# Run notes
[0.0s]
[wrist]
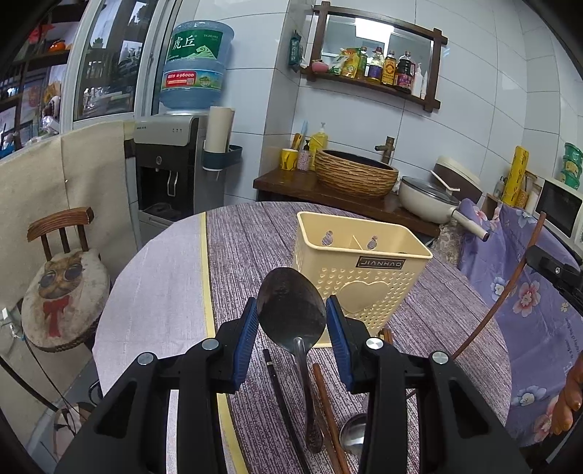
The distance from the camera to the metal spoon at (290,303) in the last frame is 10.8 cm.
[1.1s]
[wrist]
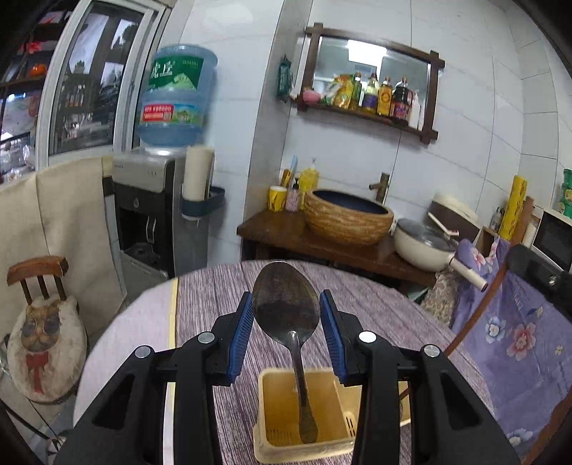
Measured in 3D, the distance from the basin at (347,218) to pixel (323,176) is 45.7 cm.
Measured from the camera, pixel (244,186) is 81.2 cm away.
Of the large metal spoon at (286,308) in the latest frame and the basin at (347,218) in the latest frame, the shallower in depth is the large metal spoon.
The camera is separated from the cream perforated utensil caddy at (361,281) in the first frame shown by 20.6 cm.
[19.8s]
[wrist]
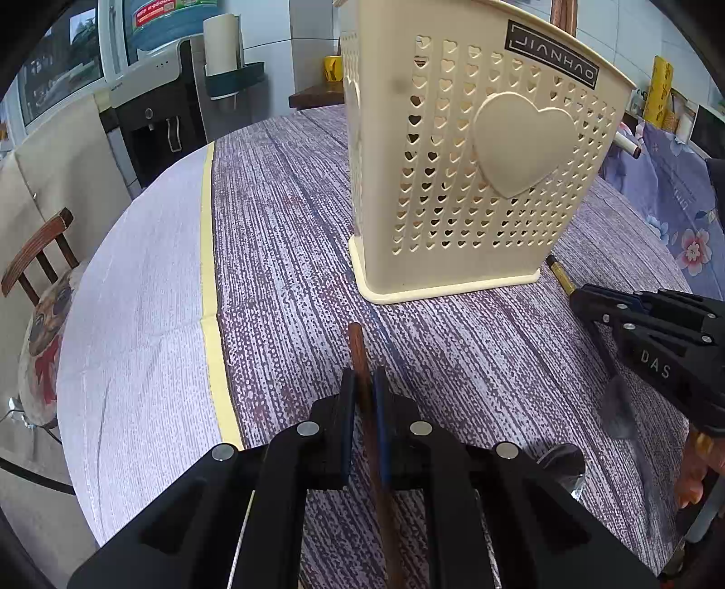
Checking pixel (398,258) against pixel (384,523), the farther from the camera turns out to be pixel (398,258).
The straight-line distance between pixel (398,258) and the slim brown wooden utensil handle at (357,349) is 4.9 cm.
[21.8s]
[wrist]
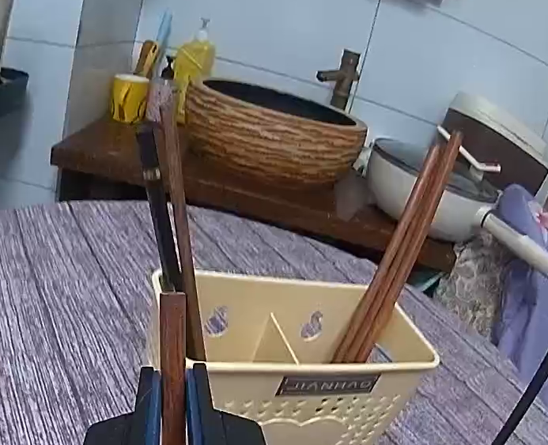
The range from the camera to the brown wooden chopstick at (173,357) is 11.1 cm.
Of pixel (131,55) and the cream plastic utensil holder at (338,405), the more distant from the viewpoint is pixel (131,55).
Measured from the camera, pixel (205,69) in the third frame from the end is 54.6 cm away.
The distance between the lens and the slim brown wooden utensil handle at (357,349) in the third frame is 13.7 cm.
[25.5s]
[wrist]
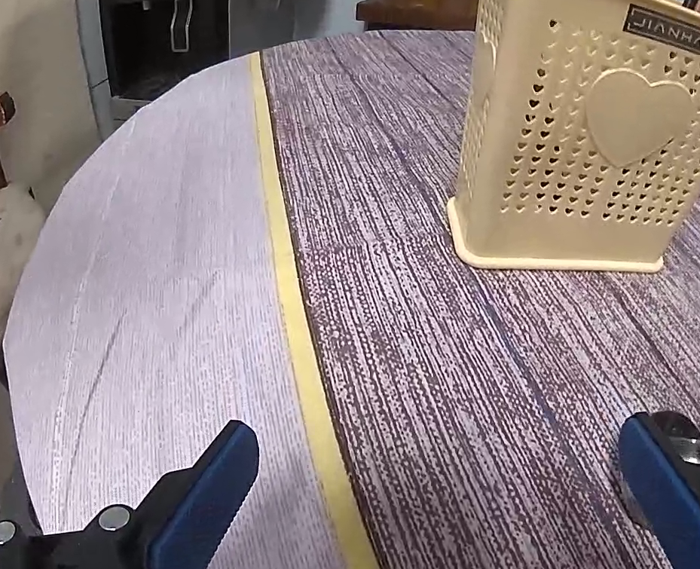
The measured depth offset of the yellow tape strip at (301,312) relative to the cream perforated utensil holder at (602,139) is 4.0 cm.
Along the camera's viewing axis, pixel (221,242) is 25.0 cm out.
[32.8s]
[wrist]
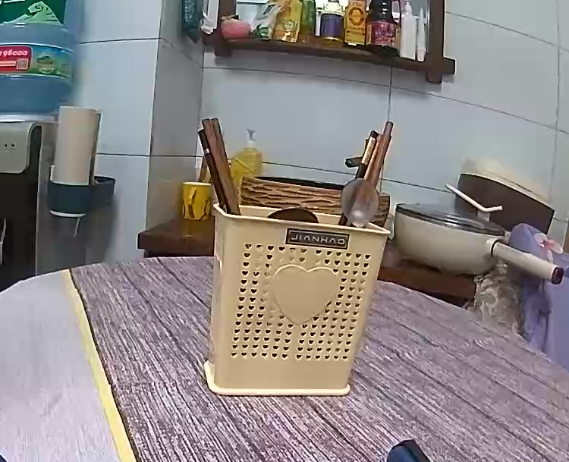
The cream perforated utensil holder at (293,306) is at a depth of 37.4 cm.
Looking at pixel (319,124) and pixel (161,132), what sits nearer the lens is pixel (161,132).
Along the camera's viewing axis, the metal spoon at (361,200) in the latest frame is 43.7 cm out.
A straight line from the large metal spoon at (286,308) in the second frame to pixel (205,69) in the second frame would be 80.9 cm long.
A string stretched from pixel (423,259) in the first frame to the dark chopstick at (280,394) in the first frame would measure 20.6 cm.
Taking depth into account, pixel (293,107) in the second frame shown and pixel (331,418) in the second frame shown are 121.1 cm apart.
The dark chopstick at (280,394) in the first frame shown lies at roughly 19.9 cm from the camera.
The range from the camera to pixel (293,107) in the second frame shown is 100.2 cm.
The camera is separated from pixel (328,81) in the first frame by 97.3 cm.
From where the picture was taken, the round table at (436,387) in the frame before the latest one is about 18.3 cm away.
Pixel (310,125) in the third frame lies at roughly 35.7 cm from the camera.
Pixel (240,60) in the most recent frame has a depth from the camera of 142.0 cm.
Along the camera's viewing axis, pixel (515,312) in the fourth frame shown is 84.5 cm out.
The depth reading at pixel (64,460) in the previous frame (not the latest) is 15.7 cm.
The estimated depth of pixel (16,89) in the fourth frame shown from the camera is 73.2 cm.
